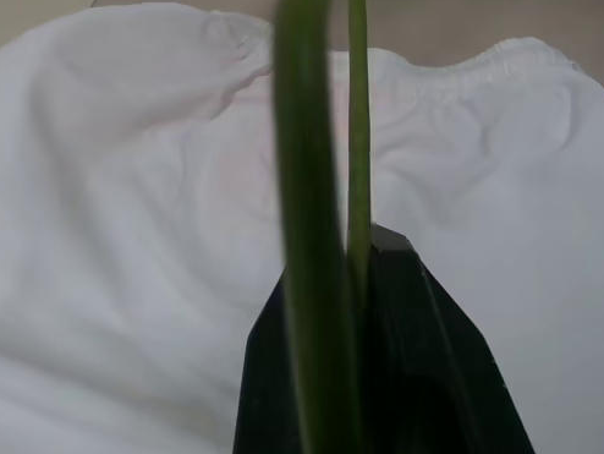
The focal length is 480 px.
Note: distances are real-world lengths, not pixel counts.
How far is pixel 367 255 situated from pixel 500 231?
0.575ft

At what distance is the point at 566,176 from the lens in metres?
0.236

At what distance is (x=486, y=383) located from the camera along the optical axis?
0.062 m

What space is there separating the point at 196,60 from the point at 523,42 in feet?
0.606

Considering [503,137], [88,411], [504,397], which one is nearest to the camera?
[504,397]

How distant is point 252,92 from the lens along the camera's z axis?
27.2 cm

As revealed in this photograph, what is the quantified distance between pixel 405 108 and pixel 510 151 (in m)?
0.059

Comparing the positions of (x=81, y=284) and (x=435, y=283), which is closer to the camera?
(x=435, y=283)

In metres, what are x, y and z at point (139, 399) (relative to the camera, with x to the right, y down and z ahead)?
(-0.063, 0.067, 0.188)

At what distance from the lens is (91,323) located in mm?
204

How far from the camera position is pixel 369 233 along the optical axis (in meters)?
0.081

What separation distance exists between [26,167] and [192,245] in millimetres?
90

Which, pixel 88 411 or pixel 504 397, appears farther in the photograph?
pixel 88 411

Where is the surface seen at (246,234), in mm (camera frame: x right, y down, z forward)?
(-26, 3, 225)

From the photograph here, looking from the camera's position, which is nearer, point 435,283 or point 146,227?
point 435,283

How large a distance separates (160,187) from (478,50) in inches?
8.89

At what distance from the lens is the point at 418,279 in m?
0.071

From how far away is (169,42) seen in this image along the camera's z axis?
0.262m

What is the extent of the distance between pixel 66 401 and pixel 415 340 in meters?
0.169

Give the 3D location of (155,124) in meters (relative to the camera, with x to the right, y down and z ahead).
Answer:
(-0.079, -0.055, 0.255)

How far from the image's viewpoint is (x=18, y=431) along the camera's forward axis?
0.180 metres

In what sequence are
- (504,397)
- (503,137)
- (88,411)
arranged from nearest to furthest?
(504,397)
(88,411)
(503,137)

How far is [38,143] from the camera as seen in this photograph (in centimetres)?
23.0
